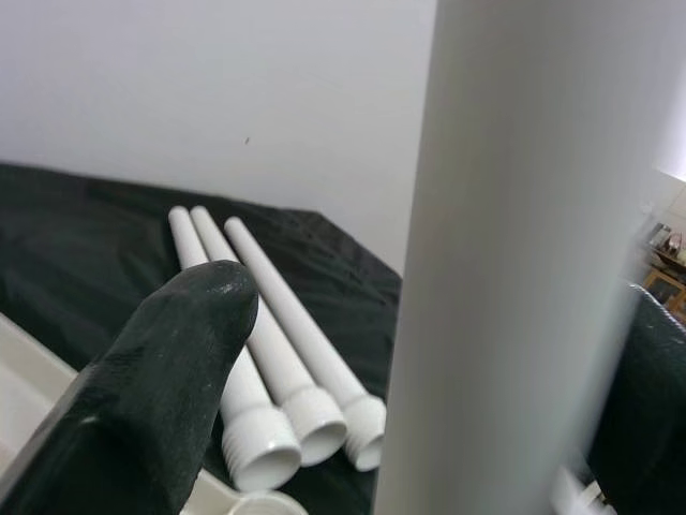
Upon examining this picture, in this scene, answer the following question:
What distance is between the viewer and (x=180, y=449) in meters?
0.065

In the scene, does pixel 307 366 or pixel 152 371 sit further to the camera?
pixel 307 366

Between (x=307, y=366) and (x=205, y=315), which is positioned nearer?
(x=205, y=315)

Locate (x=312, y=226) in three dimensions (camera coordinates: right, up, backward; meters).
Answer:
(-0.077, 0.059, -0.887)

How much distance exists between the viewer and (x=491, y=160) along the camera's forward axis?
0.231ft

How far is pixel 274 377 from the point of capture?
392mm

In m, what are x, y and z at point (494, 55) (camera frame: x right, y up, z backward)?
(0.022, 0.031, -0.067)

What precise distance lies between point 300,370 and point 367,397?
6.6 cm

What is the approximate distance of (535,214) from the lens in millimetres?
70

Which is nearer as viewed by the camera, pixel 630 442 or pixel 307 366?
pixel 630 442

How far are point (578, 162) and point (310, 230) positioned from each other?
0.804 metres

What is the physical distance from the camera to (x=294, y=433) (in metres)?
0.332

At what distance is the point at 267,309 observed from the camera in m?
0.485

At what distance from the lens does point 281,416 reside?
33.9 cm

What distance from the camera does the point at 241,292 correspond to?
0.283ft

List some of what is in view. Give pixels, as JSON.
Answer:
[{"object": "leg", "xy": [504, 269]}]

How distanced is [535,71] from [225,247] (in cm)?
54.3
